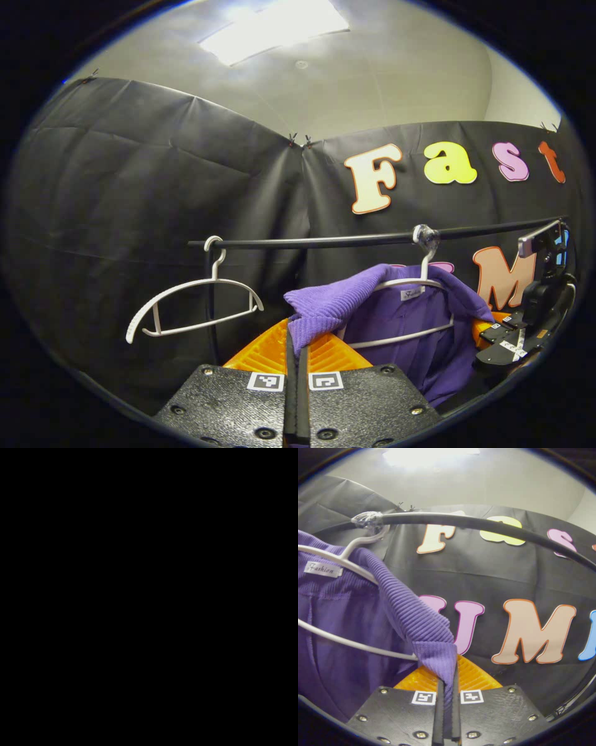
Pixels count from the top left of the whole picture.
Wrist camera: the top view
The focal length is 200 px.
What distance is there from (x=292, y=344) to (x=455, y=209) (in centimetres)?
74.6

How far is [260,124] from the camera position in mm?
874

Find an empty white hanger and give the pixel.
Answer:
(192, 305)

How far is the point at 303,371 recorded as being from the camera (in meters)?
0.068

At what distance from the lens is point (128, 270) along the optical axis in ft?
1.138

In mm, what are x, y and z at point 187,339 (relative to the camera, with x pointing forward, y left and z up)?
(442, 337, -400)

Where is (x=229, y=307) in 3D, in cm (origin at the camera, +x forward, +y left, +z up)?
(55.8, 21.7, -30.1)

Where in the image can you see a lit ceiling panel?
(273, 28)

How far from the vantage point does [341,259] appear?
79.1 cm

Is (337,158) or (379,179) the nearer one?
(379,179)

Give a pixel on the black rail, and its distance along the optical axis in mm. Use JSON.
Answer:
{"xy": [322, 241], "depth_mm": 283}

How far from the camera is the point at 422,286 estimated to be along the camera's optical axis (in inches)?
8.28

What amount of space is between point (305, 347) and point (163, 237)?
1.668 feet

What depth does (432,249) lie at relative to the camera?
240 millimetres

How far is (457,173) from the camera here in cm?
56.8

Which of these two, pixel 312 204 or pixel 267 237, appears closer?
pixel 267 237

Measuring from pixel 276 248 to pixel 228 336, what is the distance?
1.554 ft

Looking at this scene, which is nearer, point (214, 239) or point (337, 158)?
point (214, 239)

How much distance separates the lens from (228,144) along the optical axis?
2.270ft

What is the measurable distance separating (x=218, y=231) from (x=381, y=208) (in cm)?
60.7
